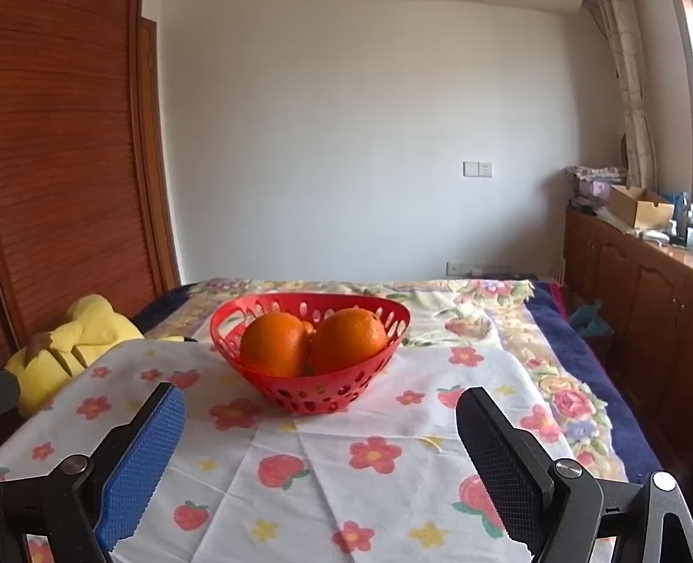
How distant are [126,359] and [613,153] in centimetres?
257.0

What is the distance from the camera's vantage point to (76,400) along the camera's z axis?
41.9cm

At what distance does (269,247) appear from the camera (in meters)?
2.337

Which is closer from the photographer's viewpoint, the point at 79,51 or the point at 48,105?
the point at 48,105

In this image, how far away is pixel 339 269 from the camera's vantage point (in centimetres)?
233.3

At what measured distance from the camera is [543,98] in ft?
5.864

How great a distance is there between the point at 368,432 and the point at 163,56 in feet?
8.351

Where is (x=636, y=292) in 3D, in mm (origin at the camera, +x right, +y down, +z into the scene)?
(1264, 45, 1277)

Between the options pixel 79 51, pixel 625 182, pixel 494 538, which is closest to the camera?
pixel 494 538

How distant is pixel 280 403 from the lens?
415mm

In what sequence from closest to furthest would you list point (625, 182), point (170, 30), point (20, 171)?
point (20, 171) < point (625, 182) < point (170, 30)

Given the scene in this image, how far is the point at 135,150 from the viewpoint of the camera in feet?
3.860

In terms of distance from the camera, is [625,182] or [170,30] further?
[170,30]

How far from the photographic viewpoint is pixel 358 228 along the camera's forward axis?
222.4 cm

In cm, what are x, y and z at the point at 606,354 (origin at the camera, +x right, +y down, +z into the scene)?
(123.3, 33.7, 144.4)

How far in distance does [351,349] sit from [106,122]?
1194 mm

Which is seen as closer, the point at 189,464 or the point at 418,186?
the point at 189,464

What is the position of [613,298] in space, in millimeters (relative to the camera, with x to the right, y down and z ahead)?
(1290, 80, 1482)

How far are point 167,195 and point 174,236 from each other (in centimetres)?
28.5

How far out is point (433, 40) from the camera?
176.4 cm

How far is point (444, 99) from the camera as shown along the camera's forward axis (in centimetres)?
188.7

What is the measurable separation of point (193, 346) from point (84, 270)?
684 millimetres

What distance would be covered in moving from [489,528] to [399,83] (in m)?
2.097
